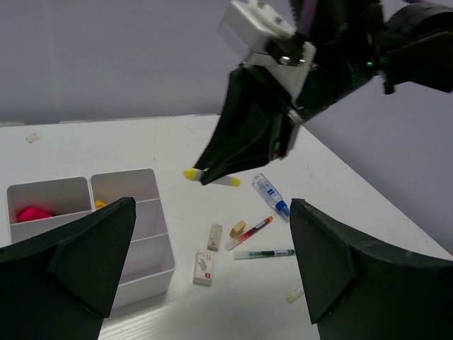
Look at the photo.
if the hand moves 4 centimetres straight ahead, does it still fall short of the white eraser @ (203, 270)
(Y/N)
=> Y
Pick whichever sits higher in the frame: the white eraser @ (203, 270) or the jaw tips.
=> the jaw tips
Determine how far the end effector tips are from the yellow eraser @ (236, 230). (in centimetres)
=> 40.5 centimetres
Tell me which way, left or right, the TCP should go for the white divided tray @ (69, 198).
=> left
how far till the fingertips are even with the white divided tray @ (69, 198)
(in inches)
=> 5.7 inches
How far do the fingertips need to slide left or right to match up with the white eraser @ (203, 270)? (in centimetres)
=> left: 2.5 centimetres
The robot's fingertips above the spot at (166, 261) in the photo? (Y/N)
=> Y
